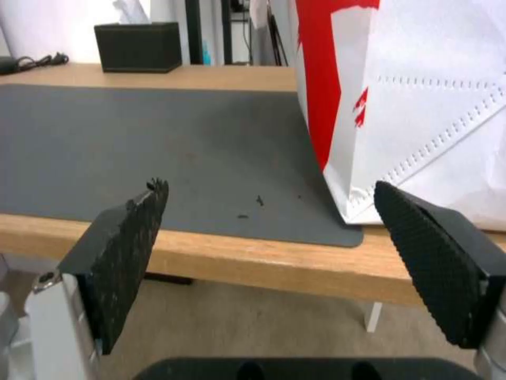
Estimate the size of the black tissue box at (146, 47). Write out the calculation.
Physical span ≈ 22.8 cm
Endpoints: (98, 49), (179, 46)
Apparent span = √((179 − 98)² + (49 − 46)²) = 81 px
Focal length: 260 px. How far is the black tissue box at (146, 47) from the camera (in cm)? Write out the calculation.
Depth = focal length × physical span / apparent span = 260 × 22.8 / 81 = 73.2 cm
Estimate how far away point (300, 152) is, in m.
0.35
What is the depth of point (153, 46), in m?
0.71
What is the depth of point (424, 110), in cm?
19.5
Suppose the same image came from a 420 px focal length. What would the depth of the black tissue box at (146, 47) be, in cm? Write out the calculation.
Depth = focal length × physical span / apparent span = 420 × 22.8 / 81 = 118.2 cm
